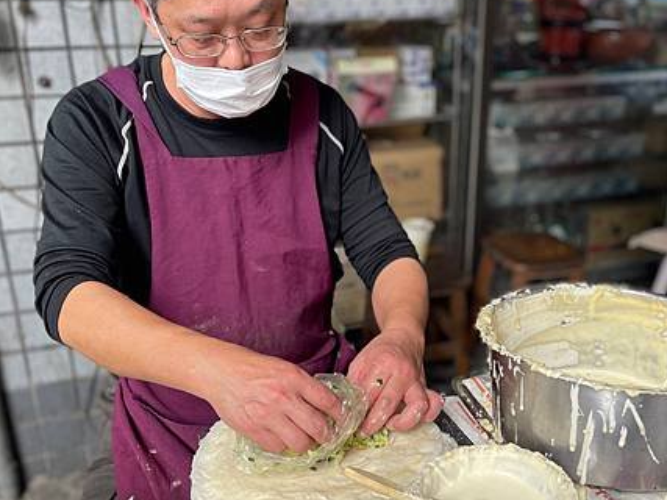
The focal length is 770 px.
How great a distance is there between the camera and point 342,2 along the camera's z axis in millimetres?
3394

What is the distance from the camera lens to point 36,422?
10.5 ft

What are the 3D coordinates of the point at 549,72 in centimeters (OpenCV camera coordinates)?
(118, -97, 422)

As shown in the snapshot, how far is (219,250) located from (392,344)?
44 centimetres

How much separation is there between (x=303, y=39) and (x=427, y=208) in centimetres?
98

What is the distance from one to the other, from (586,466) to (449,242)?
2791 millimetres

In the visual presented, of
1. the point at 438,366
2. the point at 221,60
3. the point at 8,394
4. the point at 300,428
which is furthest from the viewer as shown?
the point at 438,366

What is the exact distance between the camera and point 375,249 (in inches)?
69.7

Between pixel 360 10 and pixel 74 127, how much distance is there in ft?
7.02

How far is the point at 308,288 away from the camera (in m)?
1.74

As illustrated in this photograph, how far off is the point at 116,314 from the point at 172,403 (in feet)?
1.37

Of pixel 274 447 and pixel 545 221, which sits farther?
pixel 545 221

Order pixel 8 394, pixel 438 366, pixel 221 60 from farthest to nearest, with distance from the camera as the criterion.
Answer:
pixel 438 366, pixel 8 394, pixel 221 60

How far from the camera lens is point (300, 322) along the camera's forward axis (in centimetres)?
175

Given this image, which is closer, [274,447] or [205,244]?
[274,447]

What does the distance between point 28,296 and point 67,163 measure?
1664 millimetres

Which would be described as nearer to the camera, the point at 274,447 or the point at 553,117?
the point at 274,447

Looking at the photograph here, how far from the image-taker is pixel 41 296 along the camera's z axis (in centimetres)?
145

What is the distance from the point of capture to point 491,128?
13.4 feet

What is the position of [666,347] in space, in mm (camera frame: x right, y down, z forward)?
(659, 193, 1497)

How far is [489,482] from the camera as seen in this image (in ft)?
4.01

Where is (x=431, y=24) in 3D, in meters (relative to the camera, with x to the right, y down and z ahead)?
(0.47, -1.08, 3.72)

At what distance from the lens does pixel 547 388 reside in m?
1.22
